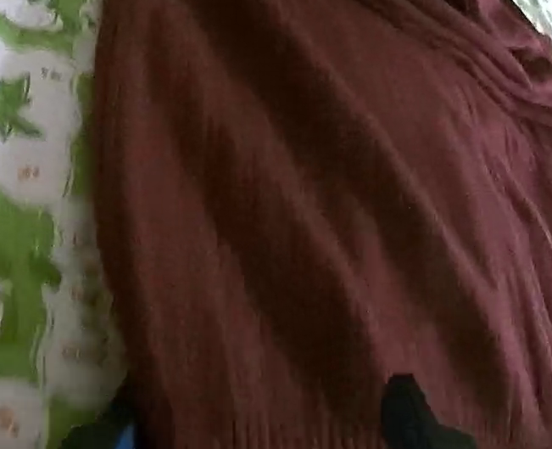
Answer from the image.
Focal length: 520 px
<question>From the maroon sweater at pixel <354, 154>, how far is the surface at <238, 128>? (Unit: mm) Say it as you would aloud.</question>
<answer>forty-six millimetres</answer>
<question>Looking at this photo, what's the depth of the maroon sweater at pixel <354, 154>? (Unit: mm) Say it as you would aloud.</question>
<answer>one hundred eighty-three millimetres</answer>
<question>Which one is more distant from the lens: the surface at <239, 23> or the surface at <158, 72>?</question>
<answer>the surface at <239, 23></answer>
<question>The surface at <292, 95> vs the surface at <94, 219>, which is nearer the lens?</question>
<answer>the surface at <94, 219></answer>
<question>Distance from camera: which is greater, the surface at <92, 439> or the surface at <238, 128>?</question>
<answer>the surface at <238, 128></answer>
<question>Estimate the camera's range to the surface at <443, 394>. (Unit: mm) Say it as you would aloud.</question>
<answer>one hundred sixty-nine millimetres</answer>
